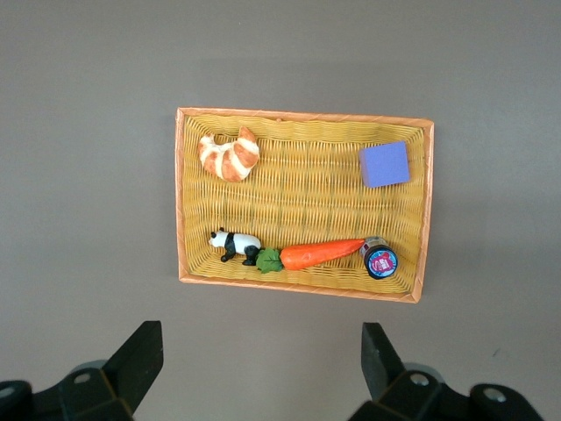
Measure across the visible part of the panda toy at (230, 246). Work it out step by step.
True size: about 8.8 cm
Opposite edges: (208, 241), (257, 253)
Size in pixels = sqrt((257 - 208)^2 + (253 - 241)^2) = 50 px
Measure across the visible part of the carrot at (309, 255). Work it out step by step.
True size: about 12.6 cm
Opposite edges: (281, 259), (356, 250)
Size in pixels = sqrt((356 - 281)^2 + (259 - 250)^2) = 76 px
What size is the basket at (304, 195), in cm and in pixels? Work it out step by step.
True size: about 39.8 cm
Opposite edges: (176, 194), (430, 211)
Size in pixels = sqrt((430 - 176)^2 + (211 - 194)^2) = 255 px
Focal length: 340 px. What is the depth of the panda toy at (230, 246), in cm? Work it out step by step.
Distance from the camera = focal length * true size / size in pixels = 340 * 8.8 / 50 = 59.8 cm
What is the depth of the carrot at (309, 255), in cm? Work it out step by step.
Distance from the camera = focal length * true size / size in pixels = 340 * 12.6 / 76 = 56.4 cm
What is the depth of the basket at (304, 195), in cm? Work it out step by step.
Distance from the camera = focal length * true size / size in pixels = 340 * 39.8 / 255 = 53.1 cm
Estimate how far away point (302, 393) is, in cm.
63.6
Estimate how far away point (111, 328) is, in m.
0.65
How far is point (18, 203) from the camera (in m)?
0.64
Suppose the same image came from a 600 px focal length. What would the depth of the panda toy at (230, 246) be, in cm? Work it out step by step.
Distance from the camera = focal length * true size / size in pixels = 600 * 8.8 / 50 = 105.6 cm
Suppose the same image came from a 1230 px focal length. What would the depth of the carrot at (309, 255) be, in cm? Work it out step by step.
Distance from the camera = focal length * true size / size in pixels = 1230 * 12.6 / 76 = 203.9 cm
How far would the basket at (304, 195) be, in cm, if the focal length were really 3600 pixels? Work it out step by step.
Distance from the camera = focal length * true size / size in pixels = 3600 * 39.8 / 255 = 561.9 cm
